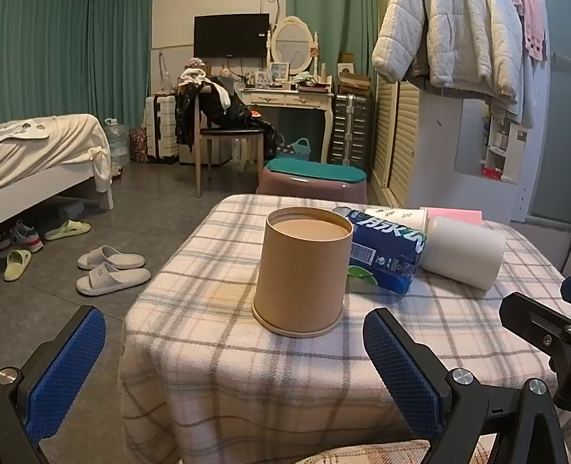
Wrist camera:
**I'd like the distance from the camera to the checked tablecloth at column 224, row 360. Answer in millimeters. Tell me briefly.**
Approximately 227 mm.

**Estimate depth: the hanging jacket at column 449, row 12. Answer in millimeters. Tell me briefly.**
Somewhere near 853 mm.

**Give me the range from the camera to the spot at pixel column 470, row 252. Answer in millimeters. Tell me briefly.**
Roughly 319 mm from the viewpoint.

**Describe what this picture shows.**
A gripper with blue pads reaches toward a tan cylindrical container on a plaid-covered table, with a blue package and a white cylinder behind it, in a bedroom with a bed, slippers, a dressing table and hanging coats.

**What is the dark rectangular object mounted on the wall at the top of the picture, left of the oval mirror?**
A flat-screen TV

**Is the tan paper cup at column 302, row 271 or the spot at pixel column 322, row 71 the nearer one? Tell me briefly.**
The tan paper cup at column 302, row 271.

